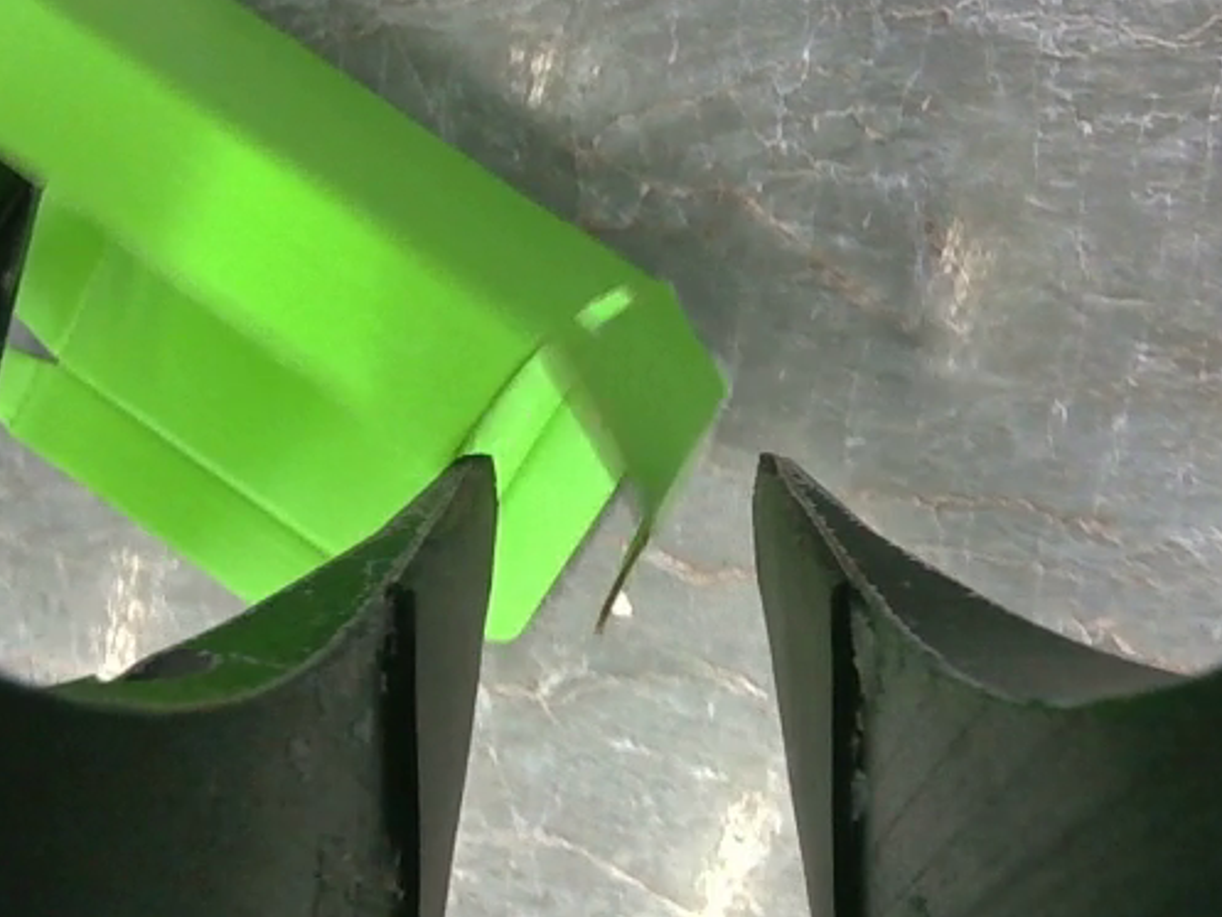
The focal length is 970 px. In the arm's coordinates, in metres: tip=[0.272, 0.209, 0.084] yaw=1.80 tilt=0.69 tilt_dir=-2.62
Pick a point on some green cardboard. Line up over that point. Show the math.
Green cardboard: at (291, 308)
Going straight down, the gripper lands at: (671, 407)
Error right in the image ~ -0.047 m
Error up in the image ~ 0.027 m
Image right, in the arm's axes = (cos(yaw), sin(yaw)) = (cos(1.80), sin(1.80)) = (-0.227, 0.974)
Image up, in the arm's axes = (-sin(yaw), cos(yaw)) = (-0.974, -0.227)
Move = error right * image right + error up * image up = -0.047 * (-0.227, 0.974) + 0.027 * (-0.974, -0.227) = (-0.016, -0.052) m
Target = tip + move = (0.272, 0.209) + (-0.016, -0.052) = (0.256, 0.157) m
Length of the move = sqrt((-0.016)**2 + (-0.052)**2) = 0.054 m
Lined up to begin with (within 0.02 m)? 0.054 >= 0.02, so no
